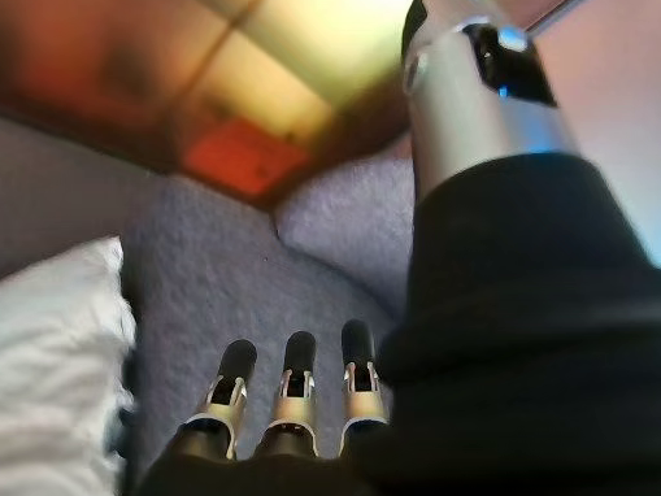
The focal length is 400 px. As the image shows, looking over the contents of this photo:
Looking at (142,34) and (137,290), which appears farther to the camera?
(142,34)

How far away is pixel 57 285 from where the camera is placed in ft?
1.259

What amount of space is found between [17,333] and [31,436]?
0.296 feet

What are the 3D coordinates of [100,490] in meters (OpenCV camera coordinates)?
(-0.184, 0.195, 0.321)

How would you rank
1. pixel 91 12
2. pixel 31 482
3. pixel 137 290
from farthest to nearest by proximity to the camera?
pixel 91 12, pixel 137 290, pixel 31 482

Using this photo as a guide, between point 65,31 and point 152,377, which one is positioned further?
point 65,31

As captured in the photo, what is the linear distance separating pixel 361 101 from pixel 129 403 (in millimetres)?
931

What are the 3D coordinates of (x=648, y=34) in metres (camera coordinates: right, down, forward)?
(0.691, -0.465, 0.870)

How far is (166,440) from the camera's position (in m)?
0.360

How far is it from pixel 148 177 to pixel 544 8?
3.499 ft

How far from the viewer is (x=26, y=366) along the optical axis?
33.5cm

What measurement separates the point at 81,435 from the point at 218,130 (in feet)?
2.701

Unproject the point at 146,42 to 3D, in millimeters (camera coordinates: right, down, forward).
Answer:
(-356, -398, 774)

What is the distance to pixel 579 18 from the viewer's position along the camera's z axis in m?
0.967

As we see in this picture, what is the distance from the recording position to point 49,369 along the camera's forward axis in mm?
342

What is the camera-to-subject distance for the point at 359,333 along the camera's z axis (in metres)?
0.150

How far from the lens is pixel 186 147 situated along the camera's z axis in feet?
3.363

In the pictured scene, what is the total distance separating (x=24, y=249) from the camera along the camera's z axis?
690 millimetres

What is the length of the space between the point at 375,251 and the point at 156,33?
0.591 m

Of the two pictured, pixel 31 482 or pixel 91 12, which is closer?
pixel 31 482

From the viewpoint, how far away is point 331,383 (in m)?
0.530

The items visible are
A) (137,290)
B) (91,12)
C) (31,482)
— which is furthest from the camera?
(91,12)

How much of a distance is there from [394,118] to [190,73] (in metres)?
0.584
